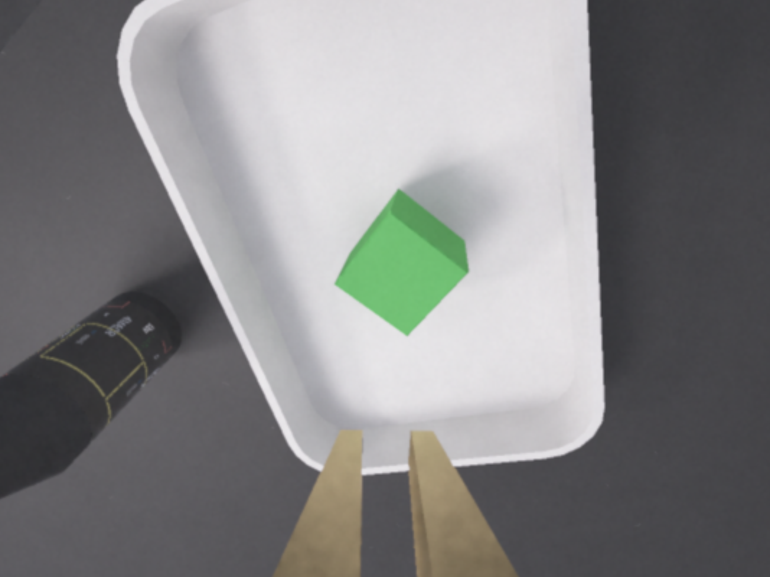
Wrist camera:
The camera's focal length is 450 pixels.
Q1. In the image from the wrist camera, what shift lines the gripper up on the point at column 751, row 240? I need it in centimeters. Count right and up as positive.
A1. +20.5, +1.7

Q2. Quick sanity check: is the tray seen at column 322, row 155 closer than 10 centimetres to the end effector tips? Write 1 for yes and 0 for no.
A2. 0

Q3. Looking at the wrist camera feed, what's the up/down separation between the cube seen at column 404, row 264 and the gripper's pointing line? I need it in centimeters. Positive means up.
A3. +1.2

Q4. How far should the hand move laterally to line up with the bottle seen at column 41, row 414? I need it in centimeters. Use signs: + is right.
A4. -16.8

